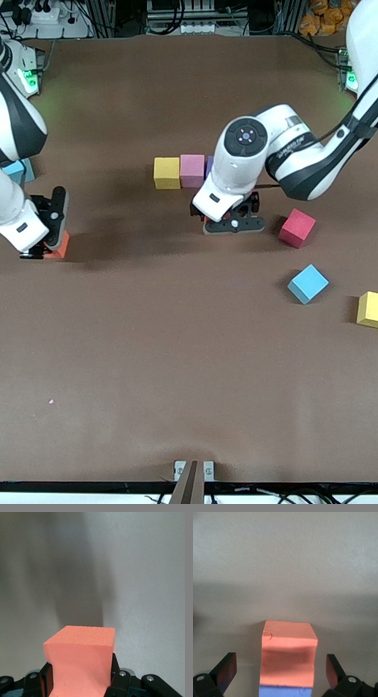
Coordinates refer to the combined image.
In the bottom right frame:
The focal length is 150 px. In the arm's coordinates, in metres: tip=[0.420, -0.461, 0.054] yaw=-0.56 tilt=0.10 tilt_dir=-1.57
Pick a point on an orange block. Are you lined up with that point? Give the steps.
Orange block: at (288, 651)
Going straight down, the gripper lands at: (281, 660)
Gap right in the picture ≈ 0.008 m
Gap up in the picture ≈ 0.011 m
Picture right, in the arm's axes = (cos(yaw), sin(yaw)) = (cos(-0.56), sin(-0.56)) = (0.847, -0.531)
Picture up, in the arm's axes = (-sin(yaw), cos(yaw)) = (0.531, 0.847)
Move = gap right * picture right + gap up * picture up = 0.008 * (0.847, -0.531) + 0.011 * (0.531, 0.847) = (0.013, 0.005) m
New position = tip + move = (0.420, -0.461) + (0.013, 0.005) = (0.433, -0.456) m
Length of the move = sqrt(0.013^2 + 0.005^2) = 0.014 m
Lined up (within 0.02 m)? 0.014 < 0.02, so yes
